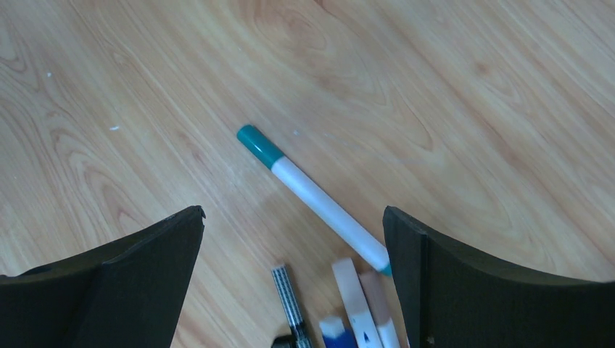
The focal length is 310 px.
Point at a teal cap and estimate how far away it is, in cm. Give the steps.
Pixel: (250, 137)
Edge pixels: (242, 127), (276, 161)
Apparent size = sqrt((276 - 242)^2 + (161 - 127)^2) = 48 px
True size ≈ 3.0 cm
Distance = focal length * true size / apparent size = 310 * 3.0 / 48 = 19.4 cm
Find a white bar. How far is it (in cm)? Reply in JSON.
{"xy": [315, 197], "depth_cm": 18.5}
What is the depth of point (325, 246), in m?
0.190
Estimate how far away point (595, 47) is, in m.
0.168
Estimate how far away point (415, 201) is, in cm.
18.2
